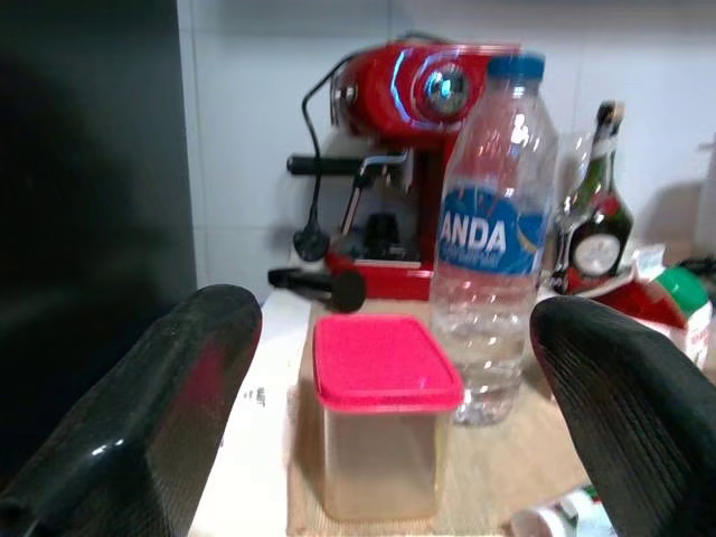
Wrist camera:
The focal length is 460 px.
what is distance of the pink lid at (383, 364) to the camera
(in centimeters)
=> 21.8 centimeters.
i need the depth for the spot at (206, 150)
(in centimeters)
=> 65.6 centimeters.
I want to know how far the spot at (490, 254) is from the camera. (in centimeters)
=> 24.5 centimeters.
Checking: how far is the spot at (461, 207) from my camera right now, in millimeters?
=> 247 millimeters.
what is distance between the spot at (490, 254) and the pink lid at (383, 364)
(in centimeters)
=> 8.4 centimeters.
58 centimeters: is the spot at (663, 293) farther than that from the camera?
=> No.
